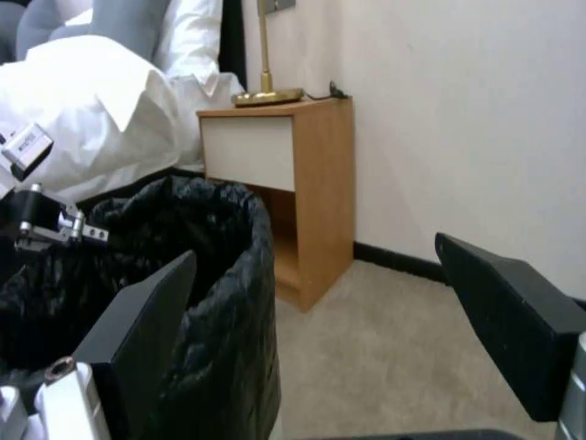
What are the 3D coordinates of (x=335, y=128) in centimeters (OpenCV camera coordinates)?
(12.8, -19.6, 89.0)

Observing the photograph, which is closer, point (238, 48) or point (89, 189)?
point (89, 189)

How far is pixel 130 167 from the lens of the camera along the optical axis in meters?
0.82

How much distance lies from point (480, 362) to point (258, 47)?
3.425ft

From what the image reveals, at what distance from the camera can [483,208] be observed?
32.23 inches

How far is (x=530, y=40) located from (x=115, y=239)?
890 millimetres

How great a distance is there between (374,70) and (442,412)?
70.8 centimetres

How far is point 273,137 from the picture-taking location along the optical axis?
78.3 cm

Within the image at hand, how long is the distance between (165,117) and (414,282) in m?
0.83

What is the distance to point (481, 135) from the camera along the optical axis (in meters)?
0.78

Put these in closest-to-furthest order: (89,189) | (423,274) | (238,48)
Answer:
(89,189) < (423,274) < (238,48)

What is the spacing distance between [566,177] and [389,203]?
0.43 meters

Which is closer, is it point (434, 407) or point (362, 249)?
point (434, 407)

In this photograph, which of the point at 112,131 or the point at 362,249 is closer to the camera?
the point at 112,131

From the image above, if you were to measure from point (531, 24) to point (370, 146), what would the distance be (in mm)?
447

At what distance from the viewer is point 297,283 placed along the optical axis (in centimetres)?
87.8

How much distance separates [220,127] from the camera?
0.90 m

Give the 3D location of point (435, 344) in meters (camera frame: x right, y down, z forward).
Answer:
(0.349, 0.234, 0.726)

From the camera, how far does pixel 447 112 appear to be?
821 mm

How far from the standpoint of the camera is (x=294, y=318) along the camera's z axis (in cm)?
85.6

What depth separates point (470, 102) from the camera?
782mm

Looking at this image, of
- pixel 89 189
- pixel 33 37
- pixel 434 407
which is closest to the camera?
pixel 434 407

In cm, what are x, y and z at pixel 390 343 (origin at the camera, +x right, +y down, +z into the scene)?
(24.5, 23.6, 74.6)
